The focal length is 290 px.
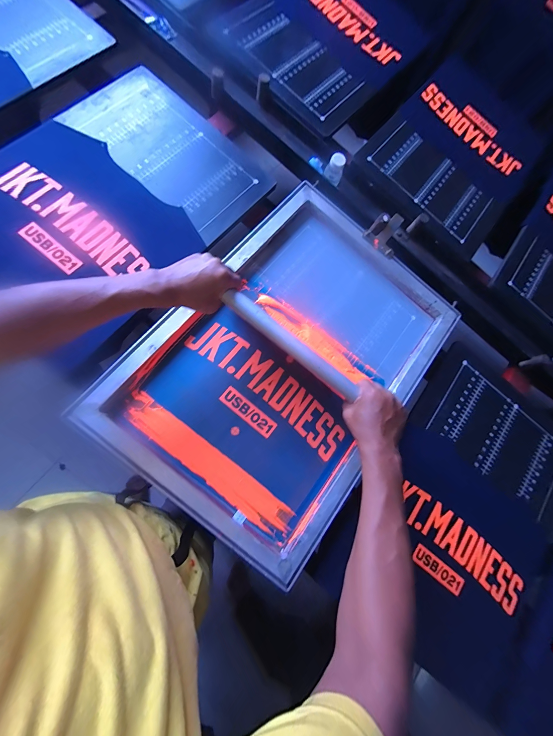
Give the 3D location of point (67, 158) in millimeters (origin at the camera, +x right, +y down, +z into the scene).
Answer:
(-407, -408, 563)

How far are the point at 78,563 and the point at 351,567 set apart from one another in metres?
0.292

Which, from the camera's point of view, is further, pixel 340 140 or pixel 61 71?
pixel 340 140

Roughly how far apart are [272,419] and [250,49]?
2.914 feet

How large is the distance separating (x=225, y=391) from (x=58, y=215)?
460 mm

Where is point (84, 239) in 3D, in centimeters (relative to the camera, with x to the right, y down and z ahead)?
(-36.0, -24.1, 54.4)

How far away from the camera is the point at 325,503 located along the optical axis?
52.1 cm

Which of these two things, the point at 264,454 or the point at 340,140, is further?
the point at 340,140

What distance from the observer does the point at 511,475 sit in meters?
0.635

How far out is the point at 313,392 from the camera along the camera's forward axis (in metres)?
0.577

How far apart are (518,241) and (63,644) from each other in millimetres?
1124

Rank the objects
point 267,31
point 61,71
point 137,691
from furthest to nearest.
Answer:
point 267,31 > point 61,71 > point 137,691

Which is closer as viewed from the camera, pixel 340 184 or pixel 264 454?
pixel 264 454

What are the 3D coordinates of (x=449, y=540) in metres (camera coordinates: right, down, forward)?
(0.340, 0.341, 0.569)

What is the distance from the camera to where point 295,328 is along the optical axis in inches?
23.47

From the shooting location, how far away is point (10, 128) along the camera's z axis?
0.547 meters

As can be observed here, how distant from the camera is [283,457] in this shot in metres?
0.543

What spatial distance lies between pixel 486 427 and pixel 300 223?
61.9 cm

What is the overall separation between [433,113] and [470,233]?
372 millimetres

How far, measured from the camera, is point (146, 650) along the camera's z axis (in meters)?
0.227

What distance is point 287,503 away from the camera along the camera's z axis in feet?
1.730

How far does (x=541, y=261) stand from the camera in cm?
76.9

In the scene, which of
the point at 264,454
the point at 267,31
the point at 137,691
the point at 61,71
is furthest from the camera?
the point at 267,31
